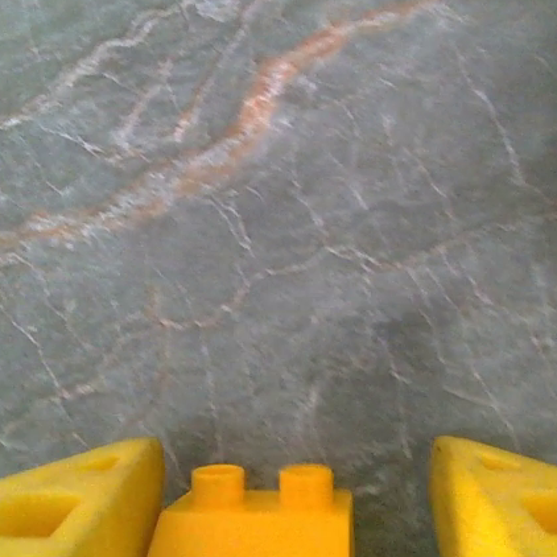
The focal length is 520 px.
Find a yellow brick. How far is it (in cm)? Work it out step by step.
Location: (252, 537)
Opposite edges: (156, 527), (353, 527)
Size in pixels = 353 - 156 = 197 px
Real size ~ 3.1 cm
Depth = focal length * real size / size in pixels = 520 * 3.1 / 197 = 8.2 cm
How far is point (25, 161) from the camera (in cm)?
11.9
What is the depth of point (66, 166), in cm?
11.7
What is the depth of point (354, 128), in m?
0.11
